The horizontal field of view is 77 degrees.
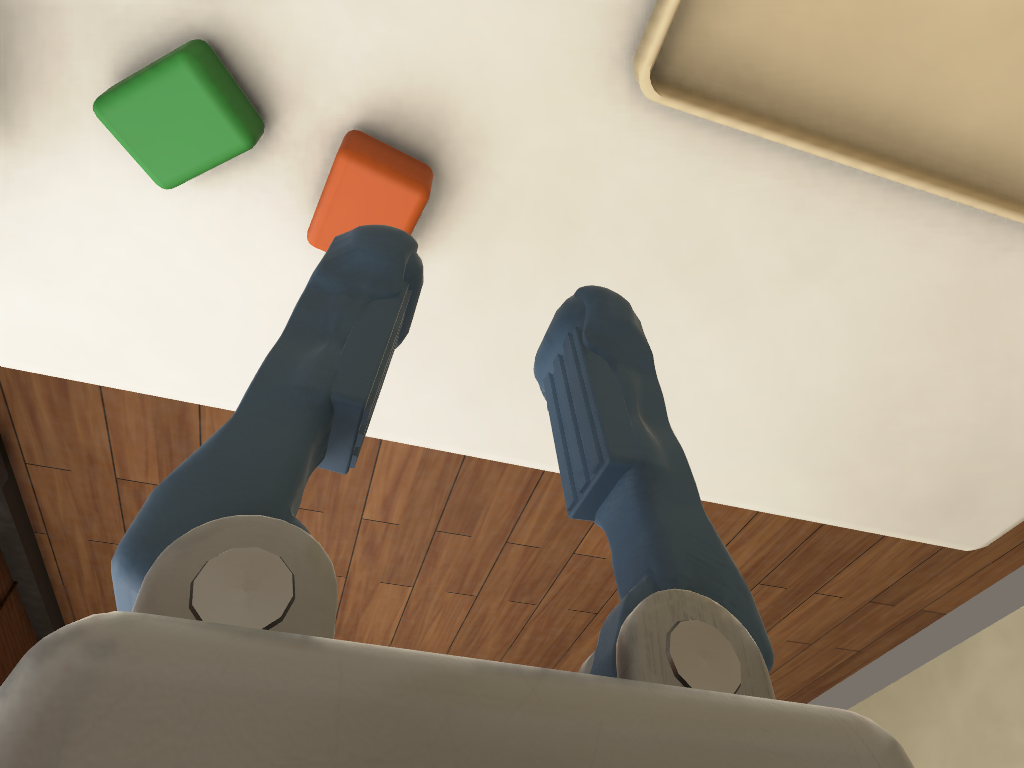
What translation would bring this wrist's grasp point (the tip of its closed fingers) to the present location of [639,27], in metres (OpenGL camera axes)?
(0.054, 0.122, -0.124)

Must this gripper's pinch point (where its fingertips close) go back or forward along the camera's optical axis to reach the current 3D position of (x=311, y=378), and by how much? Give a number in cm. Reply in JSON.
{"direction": "back", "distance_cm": 3.7}

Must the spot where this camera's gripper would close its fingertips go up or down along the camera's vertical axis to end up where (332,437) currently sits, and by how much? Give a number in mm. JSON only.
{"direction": "down", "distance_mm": 22}

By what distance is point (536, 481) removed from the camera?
1932 millimetres

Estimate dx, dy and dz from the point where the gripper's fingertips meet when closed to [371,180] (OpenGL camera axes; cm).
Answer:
(-5.1, 6.8, -13.7)

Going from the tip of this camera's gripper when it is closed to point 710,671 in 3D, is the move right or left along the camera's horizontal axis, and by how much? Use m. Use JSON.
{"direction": "right", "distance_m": 0.028}

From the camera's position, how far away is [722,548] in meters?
0.089

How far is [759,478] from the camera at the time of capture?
434mm

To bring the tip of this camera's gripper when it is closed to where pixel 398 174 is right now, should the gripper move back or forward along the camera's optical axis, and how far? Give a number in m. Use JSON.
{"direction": "forward", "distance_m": 0.138}

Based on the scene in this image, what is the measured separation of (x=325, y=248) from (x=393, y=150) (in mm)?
51

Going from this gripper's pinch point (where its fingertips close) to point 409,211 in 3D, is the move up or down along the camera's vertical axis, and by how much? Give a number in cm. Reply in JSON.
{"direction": "up", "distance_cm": 5.8}

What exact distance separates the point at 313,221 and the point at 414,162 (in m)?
0.050

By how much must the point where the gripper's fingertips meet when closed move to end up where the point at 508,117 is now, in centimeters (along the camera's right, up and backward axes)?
(0.4, 9.7, -14.6)

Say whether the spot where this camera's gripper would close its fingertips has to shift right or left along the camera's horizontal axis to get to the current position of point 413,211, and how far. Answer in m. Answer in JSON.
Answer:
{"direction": "left", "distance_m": 0.036}

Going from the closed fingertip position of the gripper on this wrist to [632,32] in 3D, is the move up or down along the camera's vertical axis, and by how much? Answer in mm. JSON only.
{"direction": "up", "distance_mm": 120}

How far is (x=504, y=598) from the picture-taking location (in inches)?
94.65

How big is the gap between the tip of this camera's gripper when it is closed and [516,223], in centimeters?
19.0

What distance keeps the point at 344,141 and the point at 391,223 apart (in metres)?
0.036

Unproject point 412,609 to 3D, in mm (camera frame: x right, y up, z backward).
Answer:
(-378, -857, -2453)

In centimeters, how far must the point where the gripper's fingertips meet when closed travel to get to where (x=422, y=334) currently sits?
22.9
